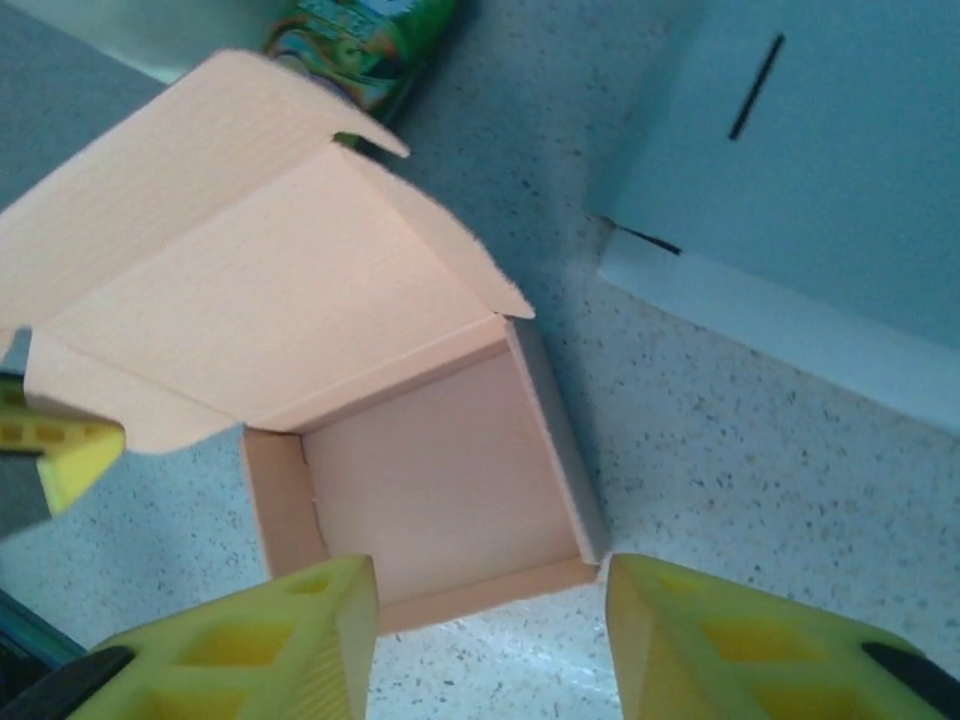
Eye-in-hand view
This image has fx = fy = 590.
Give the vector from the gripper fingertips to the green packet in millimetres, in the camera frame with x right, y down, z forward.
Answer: [-61, -195, 202]
